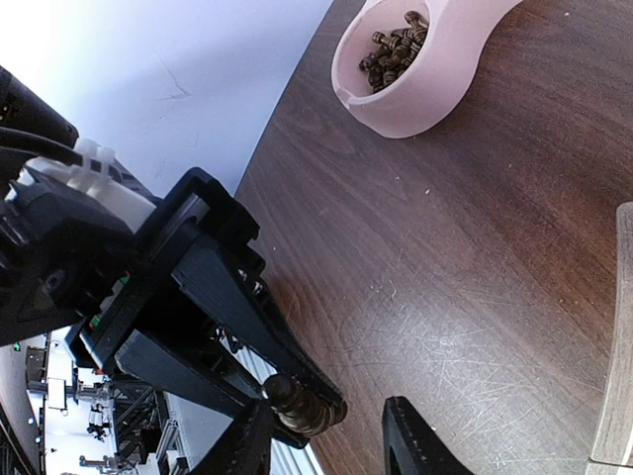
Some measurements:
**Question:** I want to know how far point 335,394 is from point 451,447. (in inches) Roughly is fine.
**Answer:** 7 in

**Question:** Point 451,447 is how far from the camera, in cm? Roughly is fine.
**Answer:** 21 cm

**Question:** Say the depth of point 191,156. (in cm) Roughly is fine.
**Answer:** 59 cm

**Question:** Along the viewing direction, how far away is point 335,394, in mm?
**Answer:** 115 mm

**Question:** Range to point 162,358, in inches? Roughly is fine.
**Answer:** 4 in

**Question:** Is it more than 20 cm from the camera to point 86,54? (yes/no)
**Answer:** Yes

